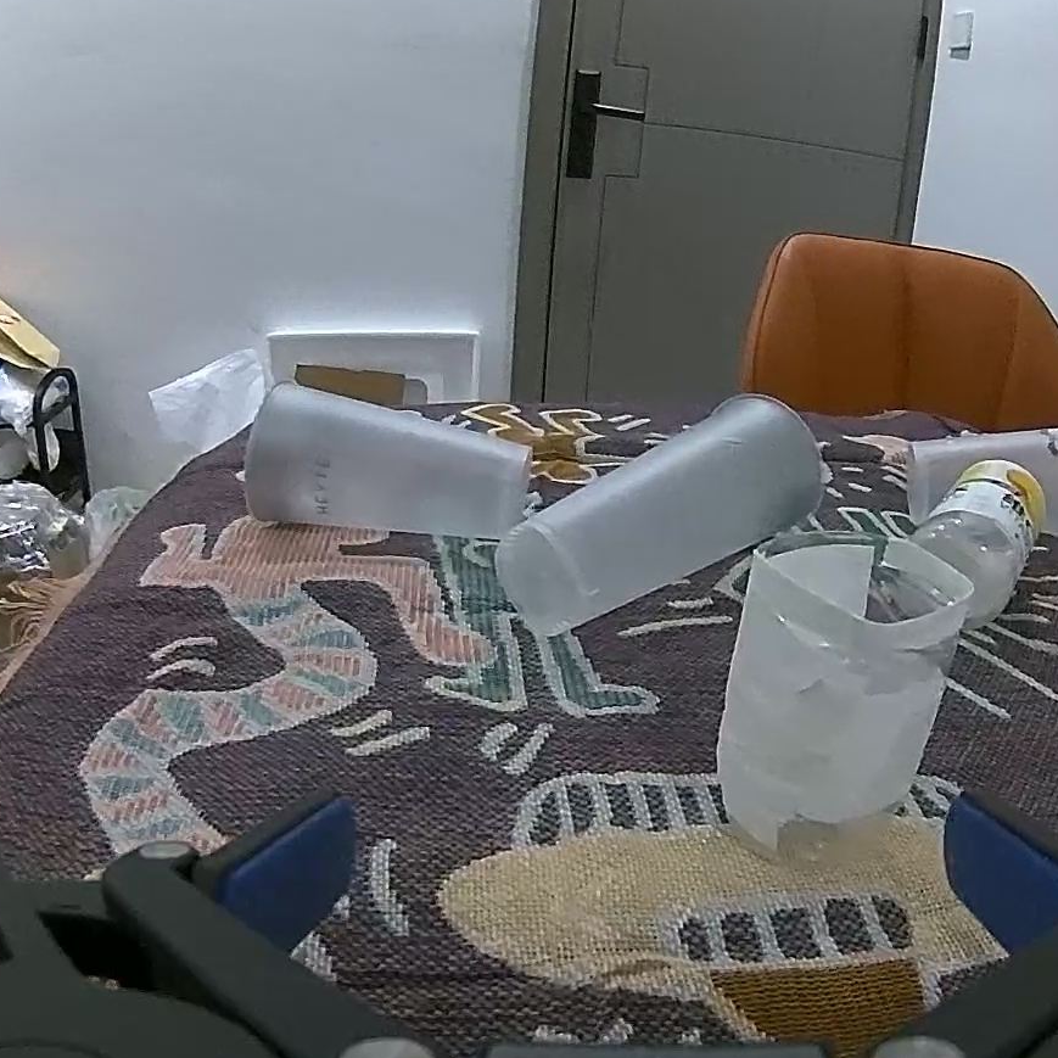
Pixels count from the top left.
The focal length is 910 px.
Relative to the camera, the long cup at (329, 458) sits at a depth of 46.6 cm.
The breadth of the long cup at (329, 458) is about 6.5 cm.
